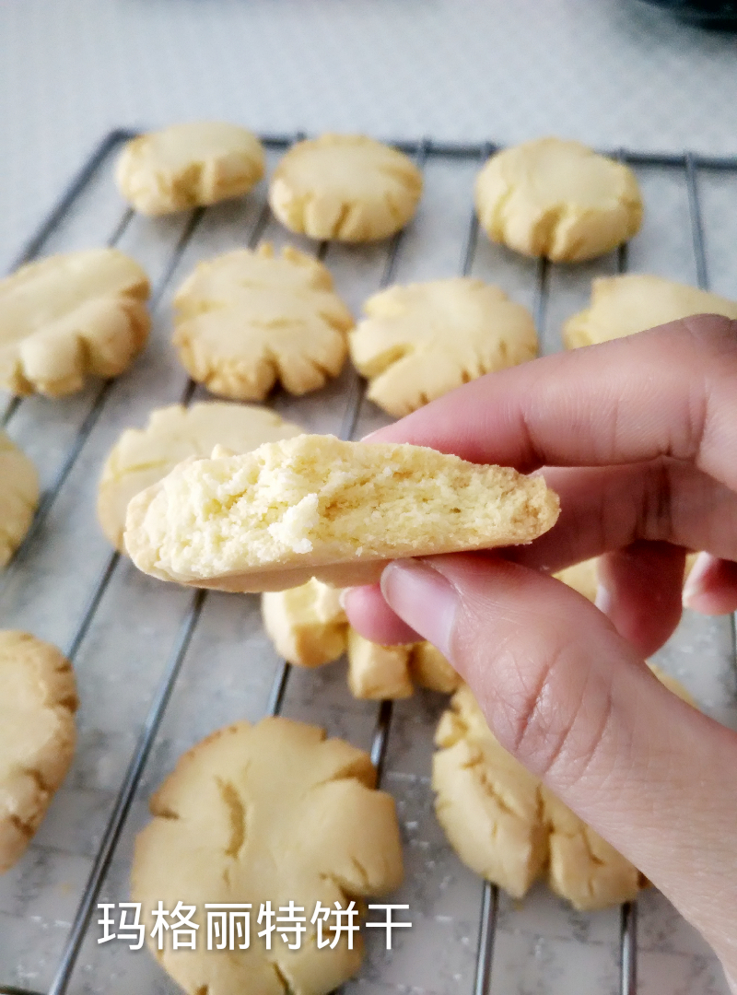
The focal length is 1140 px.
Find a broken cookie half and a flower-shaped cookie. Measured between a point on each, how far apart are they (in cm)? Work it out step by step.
Broken cookie half: at (327, 512), depth ≈ 13.8 cm
Flower-shaped cookie: at (520, 816), depth ≈ 18.3 cm
Gap across the image ≈ 5.8 cm
Depth gap = 18.3 - 13.8 = 4.5 cm
Total distance = sqrt(gap across the image^2 + depth gap^2) = sqrt(5.8^2 + 4.5^2) = 7.3 cm
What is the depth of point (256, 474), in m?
0.138
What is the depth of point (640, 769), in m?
0.134
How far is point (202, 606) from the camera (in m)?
0.218
